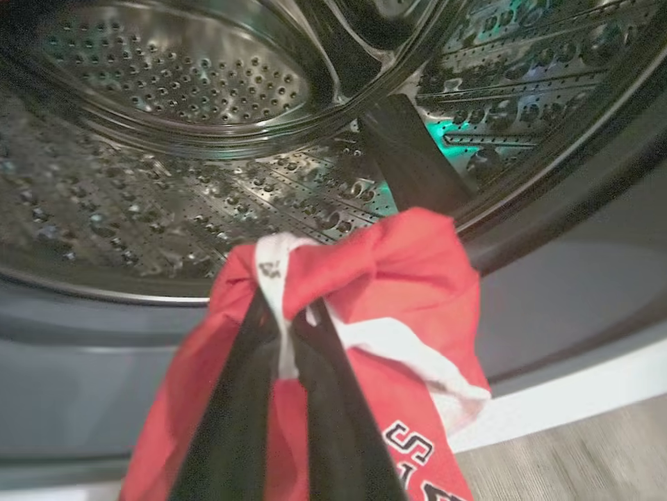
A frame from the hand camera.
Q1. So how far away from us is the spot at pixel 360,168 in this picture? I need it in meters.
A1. Its depth is about 0.395 meters.

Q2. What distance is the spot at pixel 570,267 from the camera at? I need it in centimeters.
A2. Approximately 15.5 centimeters.

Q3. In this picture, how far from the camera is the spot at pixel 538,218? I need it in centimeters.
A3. Its depth is about 16.5 centimeters.

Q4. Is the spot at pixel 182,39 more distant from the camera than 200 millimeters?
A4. yep

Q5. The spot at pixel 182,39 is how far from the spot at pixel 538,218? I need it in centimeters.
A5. About 38.1 centimeters, straight-line.

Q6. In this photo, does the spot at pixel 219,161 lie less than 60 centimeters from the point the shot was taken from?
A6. yep

